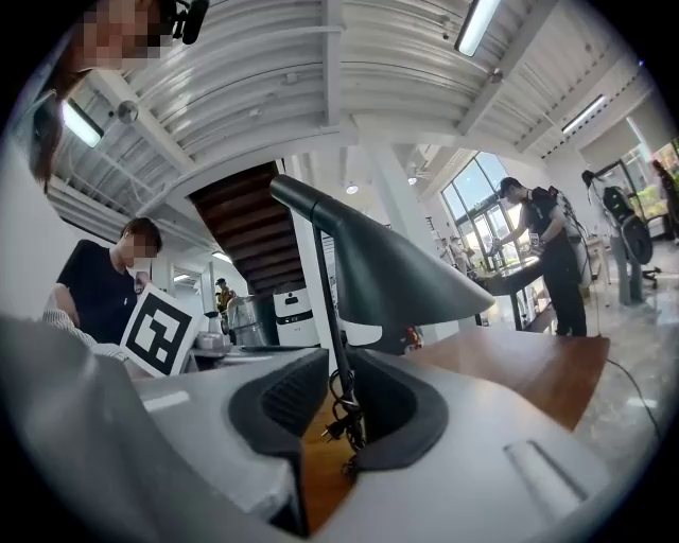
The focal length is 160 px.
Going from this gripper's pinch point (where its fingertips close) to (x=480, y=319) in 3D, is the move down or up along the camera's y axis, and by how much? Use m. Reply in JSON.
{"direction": "down", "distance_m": 0.421}

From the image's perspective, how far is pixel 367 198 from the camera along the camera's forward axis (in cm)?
722.7

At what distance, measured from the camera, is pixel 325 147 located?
1560mm

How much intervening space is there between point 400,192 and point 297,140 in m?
1.199

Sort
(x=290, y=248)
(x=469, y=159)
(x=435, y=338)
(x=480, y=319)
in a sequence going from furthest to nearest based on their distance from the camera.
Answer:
(x=469, y=159), (x=290, y=248), (x=480, y=319), (x=435, y=338)

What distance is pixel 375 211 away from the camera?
24.438ft

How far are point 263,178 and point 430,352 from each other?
93.99 inches

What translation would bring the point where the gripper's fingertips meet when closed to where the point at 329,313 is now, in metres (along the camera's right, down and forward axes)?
(-0.007, -0.001, 0.085)

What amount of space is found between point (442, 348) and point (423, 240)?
82.8 centimetres

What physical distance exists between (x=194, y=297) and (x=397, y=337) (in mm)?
5205

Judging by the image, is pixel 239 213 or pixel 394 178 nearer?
pixel 394 178

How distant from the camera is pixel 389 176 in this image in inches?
49.12

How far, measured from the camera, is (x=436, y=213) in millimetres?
7093

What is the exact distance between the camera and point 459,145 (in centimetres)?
169.0

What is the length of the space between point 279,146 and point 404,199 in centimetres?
139.5

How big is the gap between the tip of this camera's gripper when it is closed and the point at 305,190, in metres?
0.193

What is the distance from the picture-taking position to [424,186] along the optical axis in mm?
6748

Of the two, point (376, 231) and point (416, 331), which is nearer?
point (376, 231)

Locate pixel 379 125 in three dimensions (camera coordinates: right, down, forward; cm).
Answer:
(43.3, -165.3, 142.6)

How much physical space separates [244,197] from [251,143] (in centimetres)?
83.2

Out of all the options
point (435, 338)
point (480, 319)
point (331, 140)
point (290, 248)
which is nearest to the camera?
point (435, 338)

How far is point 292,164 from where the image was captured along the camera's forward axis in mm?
1599

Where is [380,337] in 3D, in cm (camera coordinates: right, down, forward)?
(37.7, 64.5, 145.4)

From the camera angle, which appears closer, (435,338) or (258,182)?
(435,338)

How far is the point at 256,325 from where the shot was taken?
2081 mm

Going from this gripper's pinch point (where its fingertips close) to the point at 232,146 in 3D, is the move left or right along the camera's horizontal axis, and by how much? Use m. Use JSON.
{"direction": "left", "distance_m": 1.163}

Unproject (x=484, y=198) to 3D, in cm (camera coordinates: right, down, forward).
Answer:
(555.8, -280.4, 467.9)
